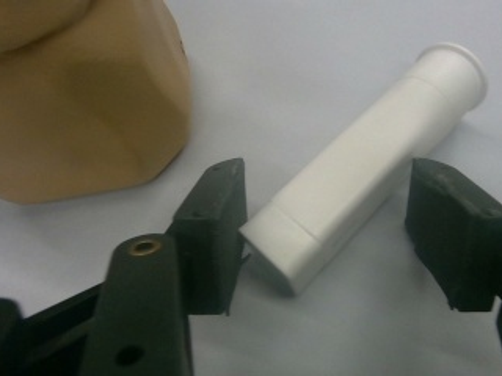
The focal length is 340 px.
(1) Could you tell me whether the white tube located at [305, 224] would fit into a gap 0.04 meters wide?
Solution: Yes.
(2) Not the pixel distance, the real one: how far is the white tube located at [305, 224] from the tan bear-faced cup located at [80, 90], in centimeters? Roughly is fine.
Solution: About 6 centimeters.
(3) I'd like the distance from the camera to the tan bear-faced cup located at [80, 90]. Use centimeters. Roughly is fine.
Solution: About 7 centimeters.
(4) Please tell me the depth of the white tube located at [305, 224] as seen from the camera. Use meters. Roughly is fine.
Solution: About 0.08 meters.
